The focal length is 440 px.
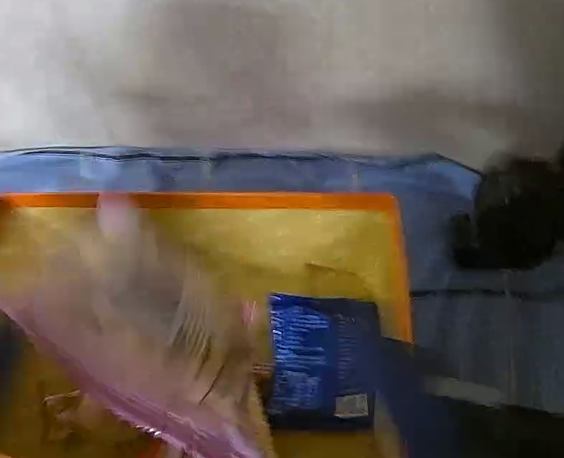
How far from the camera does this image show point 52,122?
1.478ft

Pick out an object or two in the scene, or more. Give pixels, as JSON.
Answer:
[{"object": "pink clear bag", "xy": [155, 339]}]

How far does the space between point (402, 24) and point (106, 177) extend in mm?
356

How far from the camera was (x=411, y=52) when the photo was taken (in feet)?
1.087

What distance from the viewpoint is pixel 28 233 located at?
351mm

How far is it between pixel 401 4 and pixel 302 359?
275 millimetres

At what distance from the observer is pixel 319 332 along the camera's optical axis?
33.7cm

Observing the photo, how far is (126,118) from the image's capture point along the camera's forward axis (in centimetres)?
43.4

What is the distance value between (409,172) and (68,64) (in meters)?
0.356

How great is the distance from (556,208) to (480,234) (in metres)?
0.074

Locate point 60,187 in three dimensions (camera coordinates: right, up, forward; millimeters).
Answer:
(-259, 46, 472)

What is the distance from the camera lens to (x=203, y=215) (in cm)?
34.0

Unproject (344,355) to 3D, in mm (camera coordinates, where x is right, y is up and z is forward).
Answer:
(50, -96, 327)

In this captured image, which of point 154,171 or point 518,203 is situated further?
point 154,171

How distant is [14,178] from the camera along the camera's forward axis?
0.483 meters

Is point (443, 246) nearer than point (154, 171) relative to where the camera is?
Yes

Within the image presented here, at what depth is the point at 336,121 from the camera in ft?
1.334

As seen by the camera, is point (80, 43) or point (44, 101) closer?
point (80, 43)
